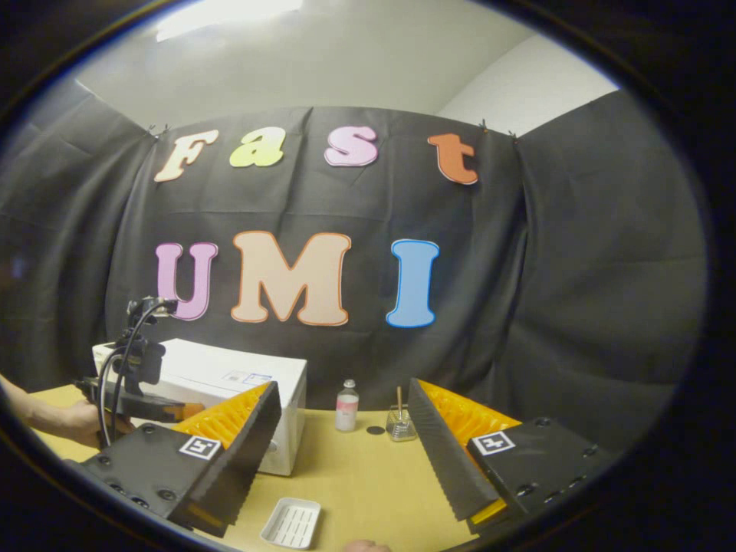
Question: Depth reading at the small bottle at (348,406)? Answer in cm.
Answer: 58

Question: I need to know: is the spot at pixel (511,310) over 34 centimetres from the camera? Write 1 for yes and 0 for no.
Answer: 1

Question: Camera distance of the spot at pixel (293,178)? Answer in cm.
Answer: 73

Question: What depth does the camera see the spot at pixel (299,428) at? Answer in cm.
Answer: 46

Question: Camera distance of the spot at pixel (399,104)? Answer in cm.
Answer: 162

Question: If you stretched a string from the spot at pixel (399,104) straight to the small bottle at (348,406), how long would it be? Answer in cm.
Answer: 236

